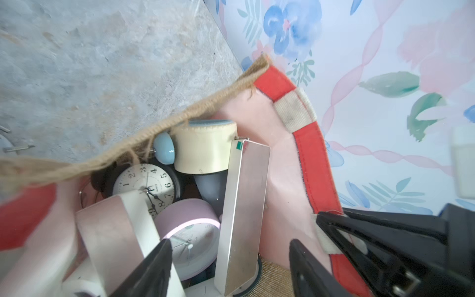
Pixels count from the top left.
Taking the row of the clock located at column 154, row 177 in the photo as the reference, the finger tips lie below it.
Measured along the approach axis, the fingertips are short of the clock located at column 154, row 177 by 0.111 m.
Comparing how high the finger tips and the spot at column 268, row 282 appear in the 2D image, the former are higher.
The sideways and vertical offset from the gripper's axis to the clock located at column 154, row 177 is 0.101 m left and 0.035 m down.
